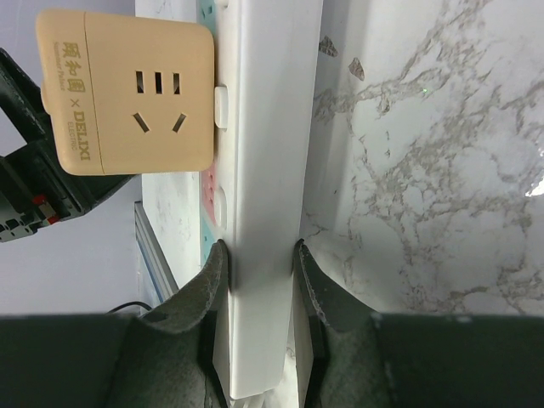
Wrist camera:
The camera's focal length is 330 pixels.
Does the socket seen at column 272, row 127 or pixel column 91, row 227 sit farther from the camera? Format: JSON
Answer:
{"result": "pixel column 91, row 227"}
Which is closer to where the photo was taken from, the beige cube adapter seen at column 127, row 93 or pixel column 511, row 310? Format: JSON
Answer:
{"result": "pixel column 511, row 310"}
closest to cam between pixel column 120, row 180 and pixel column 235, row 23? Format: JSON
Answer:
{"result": "pixel column 235, row 23"}
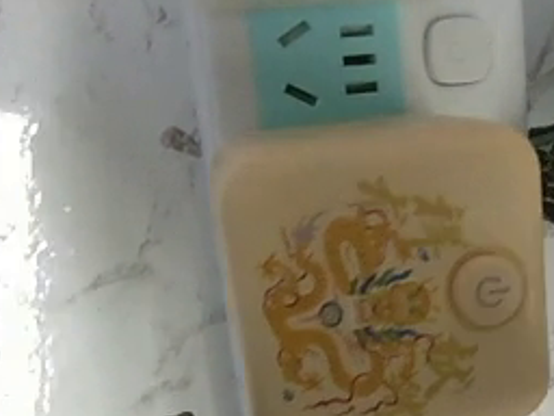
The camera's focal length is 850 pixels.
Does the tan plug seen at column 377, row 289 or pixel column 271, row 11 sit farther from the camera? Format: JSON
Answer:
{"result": "pixel column 271, row 11"}
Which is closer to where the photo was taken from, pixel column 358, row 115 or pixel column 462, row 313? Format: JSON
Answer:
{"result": "pixel column 462, row 313"}
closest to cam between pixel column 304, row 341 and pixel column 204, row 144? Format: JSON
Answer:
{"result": "pixel column 304, row 341"}
